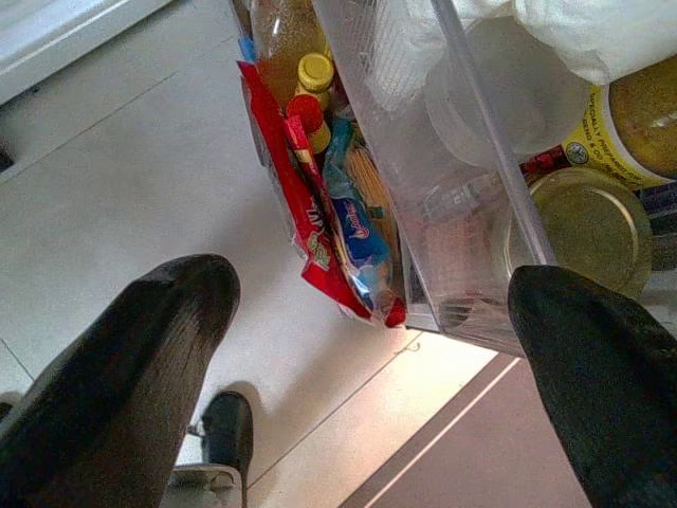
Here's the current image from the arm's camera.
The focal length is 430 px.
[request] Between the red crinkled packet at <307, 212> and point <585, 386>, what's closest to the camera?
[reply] point <585, 386>
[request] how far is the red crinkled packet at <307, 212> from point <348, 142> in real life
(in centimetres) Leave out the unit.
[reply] 9.0
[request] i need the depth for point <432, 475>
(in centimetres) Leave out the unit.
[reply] 66.9
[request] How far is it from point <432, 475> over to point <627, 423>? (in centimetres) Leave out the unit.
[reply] 69.8
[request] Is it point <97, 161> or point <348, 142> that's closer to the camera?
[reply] point <348, 142>
